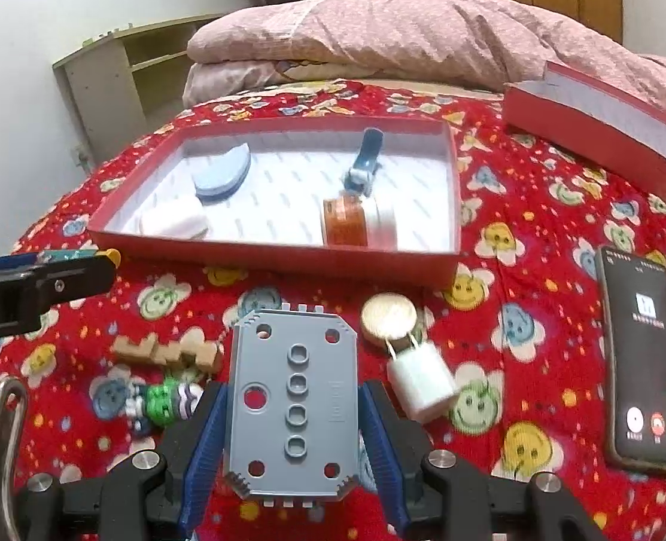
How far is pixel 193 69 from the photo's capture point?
2.764 ft

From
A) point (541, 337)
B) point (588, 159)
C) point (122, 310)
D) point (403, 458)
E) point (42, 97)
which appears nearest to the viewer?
point (403, 458)

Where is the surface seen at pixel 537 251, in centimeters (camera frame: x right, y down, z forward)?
(14.4, -1.5, 23.0)

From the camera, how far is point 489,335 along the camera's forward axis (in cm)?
19.1

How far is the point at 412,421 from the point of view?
0.304 feet

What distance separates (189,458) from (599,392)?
20.7 centimetres

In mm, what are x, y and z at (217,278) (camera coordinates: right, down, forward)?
(-78, 5, 240)

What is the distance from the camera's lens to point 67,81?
1.126 meters

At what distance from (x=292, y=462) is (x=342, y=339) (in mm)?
45

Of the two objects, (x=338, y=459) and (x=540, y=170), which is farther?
(x=540, y=170)

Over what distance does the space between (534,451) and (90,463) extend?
23.2 centimetres

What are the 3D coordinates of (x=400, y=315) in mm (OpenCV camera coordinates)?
(37, 24, 197)

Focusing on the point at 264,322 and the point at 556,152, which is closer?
the point at 264,322

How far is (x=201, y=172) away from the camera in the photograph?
34.3 cm

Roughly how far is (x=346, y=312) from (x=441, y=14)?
77.3 cm

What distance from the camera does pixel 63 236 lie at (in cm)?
30.4

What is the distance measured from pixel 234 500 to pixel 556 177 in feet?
1.127

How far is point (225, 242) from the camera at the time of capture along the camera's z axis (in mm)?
218

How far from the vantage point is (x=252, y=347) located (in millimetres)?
117

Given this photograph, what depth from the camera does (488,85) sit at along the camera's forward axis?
2.144 ft

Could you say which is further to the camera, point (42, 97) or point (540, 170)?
point (42, 97)

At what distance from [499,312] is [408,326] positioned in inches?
2.30

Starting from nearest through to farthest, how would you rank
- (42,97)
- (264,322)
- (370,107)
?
(264,322) < (370,107) < (42,97)
